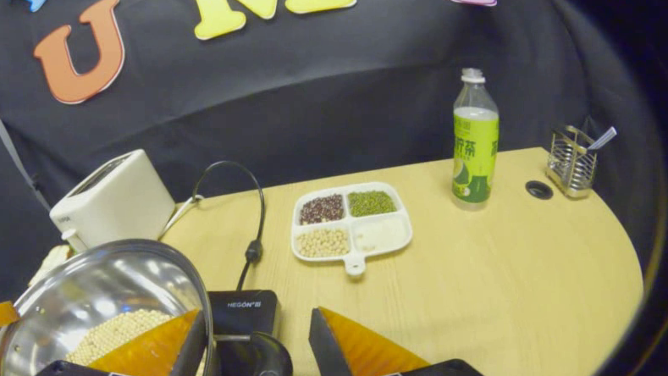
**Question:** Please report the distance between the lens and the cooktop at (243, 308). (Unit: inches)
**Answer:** Approximately 8.5 in.

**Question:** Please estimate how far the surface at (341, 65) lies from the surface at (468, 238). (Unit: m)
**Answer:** Approximately 0.448 m.

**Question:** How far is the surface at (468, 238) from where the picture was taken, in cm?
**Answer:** Approximately 33.3 cm.

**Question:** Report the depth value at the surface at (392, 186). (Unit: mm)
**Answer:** Approximately 472 mm.

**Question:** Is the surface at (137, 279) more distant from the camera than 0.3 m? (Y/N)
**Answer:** N.

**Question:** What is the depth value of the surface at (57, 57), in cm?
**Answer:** Approximately 35.7 cm.

